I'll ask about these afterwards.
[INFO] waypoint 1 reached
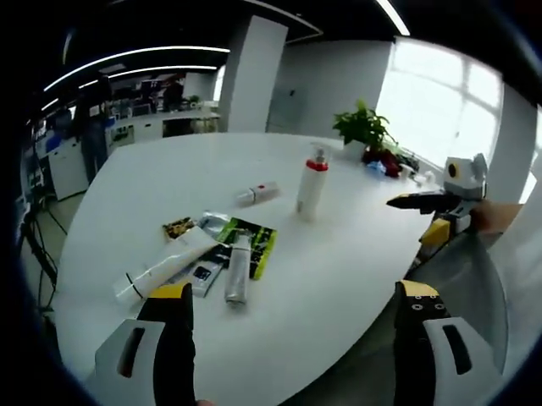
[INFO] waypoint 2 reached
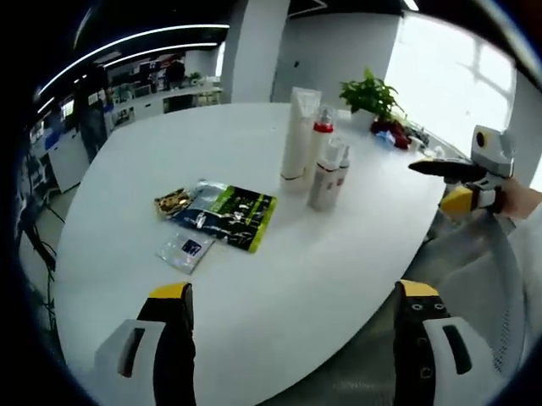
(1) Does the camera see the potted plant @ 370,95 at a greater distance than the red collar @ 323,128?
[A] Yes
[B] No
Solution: [A]
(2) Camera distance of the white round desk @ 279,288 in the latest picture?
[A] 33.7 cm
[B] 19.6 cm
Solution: [B]
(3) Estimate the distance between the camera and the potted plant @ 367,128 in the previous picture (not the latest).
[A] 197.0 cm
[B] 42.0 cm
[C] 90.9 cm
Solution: [C]
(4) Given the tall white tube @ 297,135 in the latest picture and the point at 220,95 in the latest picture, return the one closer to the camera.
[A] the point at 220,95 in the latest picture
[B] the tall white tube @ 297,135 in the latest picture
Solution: [B]
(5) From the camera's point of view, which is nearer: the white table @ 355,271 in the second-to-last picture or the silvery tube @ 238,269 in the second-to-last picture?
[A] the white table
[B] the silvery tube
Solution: [B]
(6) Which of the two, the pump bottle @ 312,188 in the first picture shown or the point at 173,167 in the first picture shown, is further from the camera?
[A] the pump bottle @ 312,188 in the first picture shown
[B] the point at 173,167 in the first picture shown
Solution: [B]
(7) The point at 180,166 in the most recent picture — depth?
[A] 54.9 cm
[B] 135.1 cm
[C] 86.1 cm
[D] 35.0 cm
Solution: [D]
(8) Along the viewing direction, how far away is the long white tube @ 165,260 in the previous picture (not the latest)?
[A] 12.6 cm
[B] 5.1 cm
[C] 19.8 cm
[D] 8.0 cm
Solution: [C]
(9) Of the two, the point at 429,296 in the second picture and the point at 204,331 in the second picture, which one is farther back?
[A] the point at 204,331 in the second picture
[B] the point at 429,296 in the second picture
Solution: [A]
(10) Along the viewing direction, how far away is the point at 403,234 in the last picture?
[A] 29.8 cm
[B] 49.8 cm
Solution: [A]
